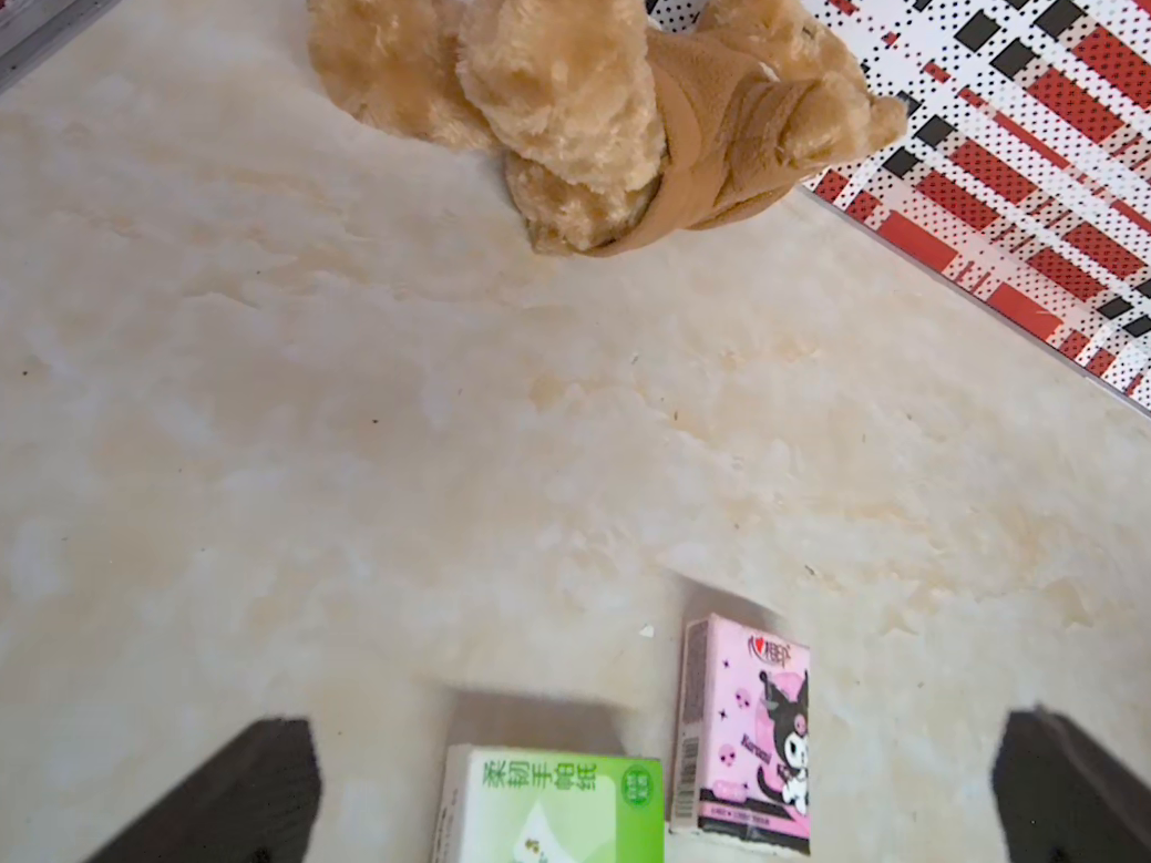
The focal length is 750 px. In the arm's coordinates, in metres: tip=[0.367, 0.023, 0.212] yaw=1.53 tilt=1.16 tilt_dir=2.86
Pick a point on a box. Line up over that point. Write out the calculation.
Box: at (550, 822)
Where the gripper would land: (353, 843)
Error right in the picture ≈ 0.057 m
Error up in the picture ≈ 0.005 m
Picture right, in the arm's axes = (cos(yaw), sin(yaw)) = (cos(1.53), sin(1.53)) = (0.041, 0.999)
Picture up, in the arm's axes = (-sin(yaw), cos(yaw)) = (-0.999, 0.041)
Move = error right · picture right + error up · picture up = 0.057 · (0.041, 0.999) + 0.005 · (-0.999, 0.041) = (-0.003, 0.057) m
New position = tip + move = (0.367, 0.023) + (-0.003, 0.057) = (0.364, 0.080) m
Length of the move = √((-0.003)² + 0.057²) = 0.057 m
Lined up to begin with (within 0.02 m)? 0.057 ≥ 0.02, so no
